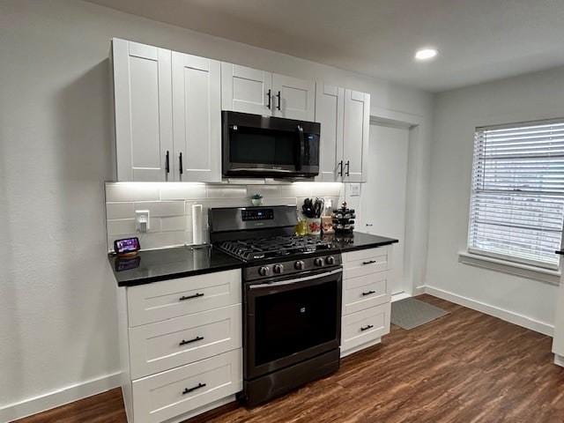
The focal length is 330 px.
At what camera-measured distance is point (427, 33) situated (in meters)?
2.40

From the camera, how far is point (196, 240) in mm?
2553

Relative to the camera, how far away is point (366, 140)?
10.3 ft

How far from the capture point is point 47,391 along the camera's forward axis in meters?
2.14

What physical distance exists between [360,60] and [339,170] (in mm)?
1043

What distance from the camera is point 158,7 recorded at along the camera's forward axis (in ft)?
6.93

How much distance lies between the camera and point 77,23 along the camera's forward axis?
2070 millimetres

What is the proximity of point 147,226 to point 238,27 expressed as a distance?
1.58 meters

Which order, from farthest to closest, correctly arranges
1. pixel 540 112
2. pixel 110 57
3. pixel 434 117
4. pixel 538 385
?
pixel 434 117 → pixel 540 112 → pixel 538 385 → pixel 110 57

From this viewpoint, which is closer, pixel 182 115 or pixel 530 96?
pixel 182 115

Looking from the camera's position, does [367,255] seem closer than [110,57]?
No

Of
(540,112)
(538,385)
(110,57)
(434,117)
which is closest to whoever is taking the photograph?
(110,57)

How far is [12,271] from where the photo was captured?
2008 millimetres

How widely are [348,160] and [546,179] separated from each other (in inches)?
80.3

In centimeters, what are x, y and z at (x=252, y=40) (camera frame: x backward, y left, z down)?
(-260, 23, -136)

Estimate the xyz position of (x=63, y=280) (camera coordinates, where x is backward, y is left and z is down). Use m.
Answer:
(-2.16, 1.44, 0.46)

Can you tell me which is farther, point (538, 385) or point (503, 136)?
point (503, 136)

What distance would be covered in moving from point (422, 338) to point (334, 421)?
1.50 m

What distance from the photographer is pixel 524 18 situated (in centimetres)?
214

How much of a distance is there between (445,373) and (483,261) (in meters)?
1.72

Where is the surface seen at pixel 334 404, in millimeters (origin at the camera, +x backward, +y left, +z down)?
(-2209, -354, 1306)

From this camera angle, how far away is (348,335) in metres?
2.70

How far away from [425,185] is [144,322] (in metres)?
3.71
